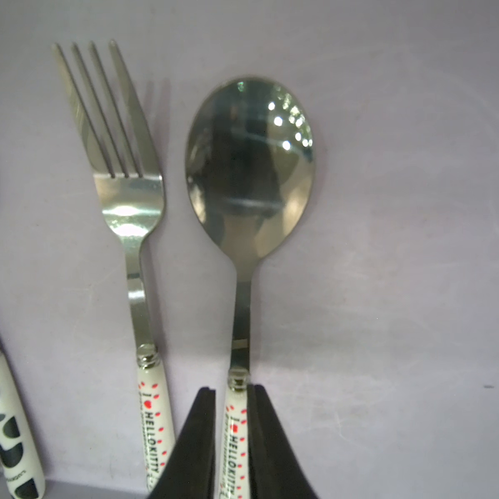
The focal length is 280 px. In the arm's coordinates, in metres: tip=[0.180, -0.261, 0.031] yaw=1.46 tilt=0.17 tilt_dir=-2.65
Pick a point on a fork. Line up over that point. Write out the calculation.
Fork: pixel (127, 195)
Where the gripper would land: (235, 380)
Gap right in the image: about -0.036 m
Gap up in the image: about 0.062 m
Image right, in the arm's axes = (cos(yaw), sin(yaw)) = (cos(1.46), sin(1.46)) = (0.111, 0.994)
Image up, in the arm's axes = (-sin(yaw), cos(yaw)) = (-0.994, 0.111)
Move = gap right * image right + gap up * image up = -0.036 * (0.111, 0.994) + 0.062 * (-0.994, 0.111) = (-0.066, -0.029) m
Goal = tip + move = (0.180, -0.261) + (-0.066, -0.029) = (0.114, -0.290) m
Length of the move = sqrt((-0.066)^2 + (-0.029)^2) = 0.072 m
Lined up to begin with (within 0.02 m)? 0.072 >= 0.02, so no
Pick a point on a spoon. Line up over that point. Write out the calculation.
Spoon: pixel (250, 163)
Where the gripper would land: (235, 380)
Gap right in the image: about 0.005 m
Gap up in the image: about 0.073 m
Image right, in the arm's axes = (cos(yaw), sin(yaw)) = (cos(1.46), sin(1.46)) = (0.111, 0.994)
Image up, in the arm's axes = (-sin(yaw), cos(yaw)) = (-0.994, 0.111)
Move = gap right * image right + gap up * image up = 0.005 * (0.111, 0.994) + 0.073 * (-0.994, 0.111) = (-0.072, 0.013) m
Goal = tip + move = (0.180, -0.261) + (-0.072, 0.013) = (0.108, -0.248) m
Length of the move = sqrt((-0.072)^2 + 0.013^2) = 0.073 m
Lined up to begin with (within 0.02 m)? 0.073 >= 0.02, so no
